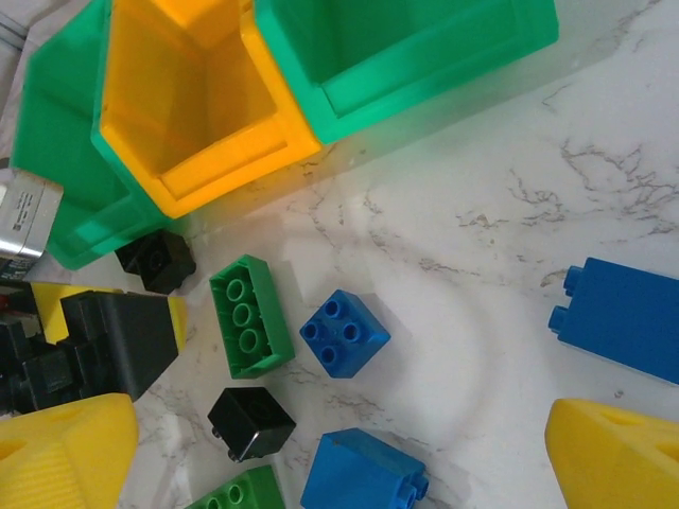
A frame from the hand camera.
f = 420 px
**Which side of the blue lego near 621,317, right or left in the camera view, faces away from the smaller blue brick near 343,334?**
Right.

**From the camera's angle, does the green lego near 258,344 head right if it's pushed at the blue lego near 621,317?**
Yes.

**With col = 1 - int(2 * x / width), which index would the orange-yellow bin near 202,113 get, column 1 or column 0?**
Column 1.

**After a quarter turn to the right, which edge would the orange-yellow bin near 202,113 be closer to, the top or bottom?**
Top.

